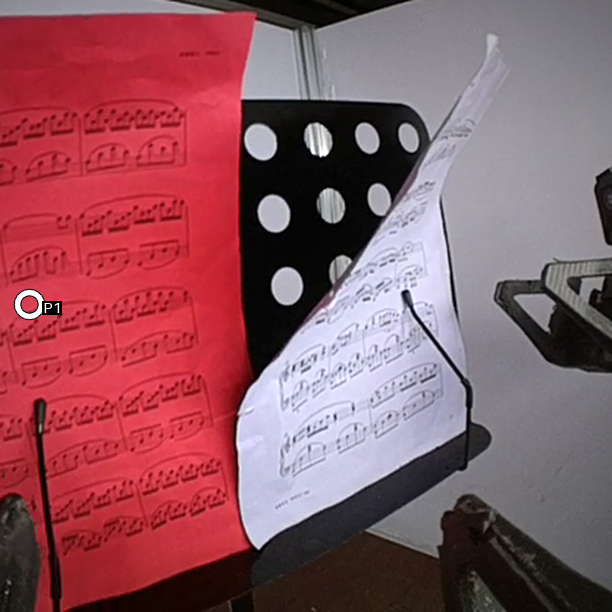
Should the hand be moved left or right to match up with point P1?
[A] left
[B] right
[A]
